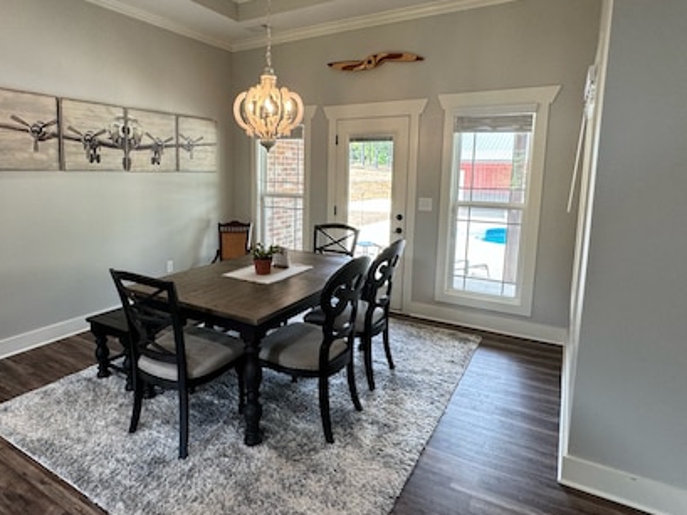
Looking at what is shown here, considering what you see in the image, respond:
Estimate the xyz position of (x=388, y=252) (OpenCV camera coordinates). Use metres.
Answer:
(0.26, -0.05, 2.71)

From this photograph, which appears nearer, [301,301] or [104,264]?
[301,301]

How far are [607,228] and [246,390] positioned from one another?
1879mm

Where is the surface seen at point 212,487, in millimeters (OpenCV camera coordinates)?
(-616, 1047, 1964)

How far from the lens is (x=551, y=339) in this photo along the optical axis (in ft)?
12.7

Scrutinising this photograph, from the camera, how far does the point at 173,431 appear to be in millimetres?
2324

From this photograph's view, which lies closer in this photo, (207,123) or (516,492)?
(516,492)

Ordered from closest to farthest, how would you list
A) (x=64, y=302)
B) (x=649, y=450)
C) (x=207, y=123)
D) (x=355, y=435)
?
(x=649, y=450) < (x=355, y=435) < (x=64, y=302) < (x=207, y=123)

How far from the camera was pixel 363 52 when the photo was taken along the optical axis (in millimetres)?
4096

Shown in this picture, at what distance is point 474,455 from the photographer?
2357 millimetres

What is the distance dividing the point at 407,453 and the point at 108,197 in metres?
3.19

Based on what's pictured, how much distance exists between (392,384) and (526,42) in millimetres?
2914

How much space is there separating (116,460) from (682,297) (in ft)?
8.67

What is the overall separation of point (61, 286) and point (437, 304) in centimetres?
342

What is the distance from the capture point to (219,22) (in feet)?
13.1

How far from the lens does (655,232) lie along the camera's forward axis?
6.17 feet

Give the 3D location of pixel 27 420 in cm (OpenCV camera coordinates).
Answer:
(-183, 93, 231)

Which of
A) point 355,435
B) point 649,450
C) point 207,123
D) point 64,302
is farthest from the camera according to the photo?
point 207,123

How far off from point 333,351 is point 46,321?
2574 millimetres

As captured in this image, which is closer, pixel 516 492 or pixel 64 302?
pixel 516 492

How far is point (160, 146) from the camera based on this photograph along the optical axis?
13.1 feet

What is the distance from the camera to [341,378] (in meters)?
3.04

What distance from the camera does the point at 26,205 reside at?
9.88 feet
